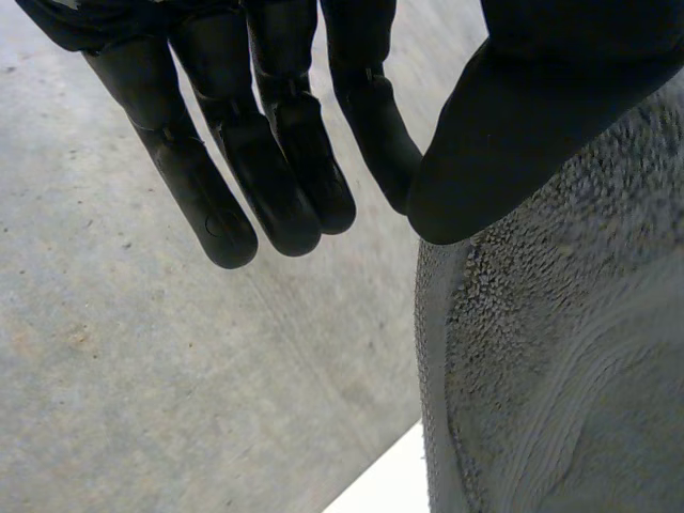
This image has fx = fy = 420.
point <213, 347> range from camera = 62.1cm
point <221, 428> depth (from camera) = 60.3cm
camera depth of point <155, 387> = 58.4cm
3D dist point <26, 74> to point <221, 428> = 58.7cm
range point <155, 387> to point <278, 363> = 17.6cm
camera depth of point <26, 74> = 60.5cm
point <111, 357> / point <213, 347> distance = 13.4cm
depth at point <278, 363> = 64.9cm
